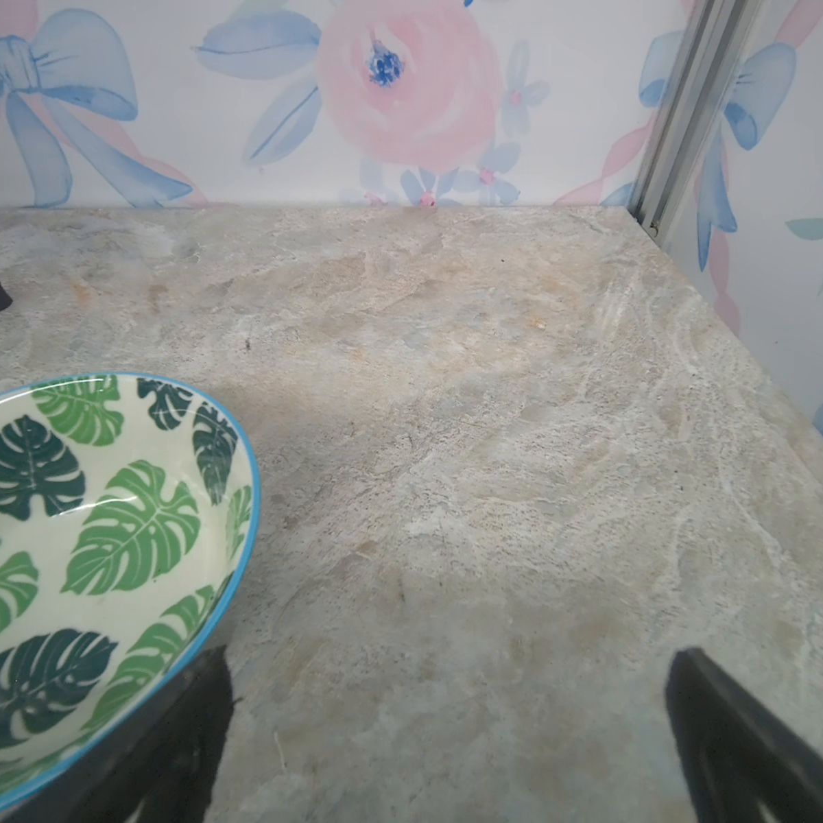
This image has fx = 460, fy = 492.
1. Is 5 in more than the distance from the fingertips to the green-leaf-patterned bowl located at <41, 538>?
no
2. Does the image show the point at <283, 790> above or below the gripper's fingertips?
below
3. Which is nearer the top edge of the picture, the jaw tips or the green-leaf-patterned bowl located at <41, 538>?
the green-leaf-patterned bowl located at <41, 538>
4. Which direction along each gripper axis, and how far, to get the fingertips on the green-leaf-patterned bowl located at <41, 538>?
5.8 in left, 1.1 in down, 2.8 in forward
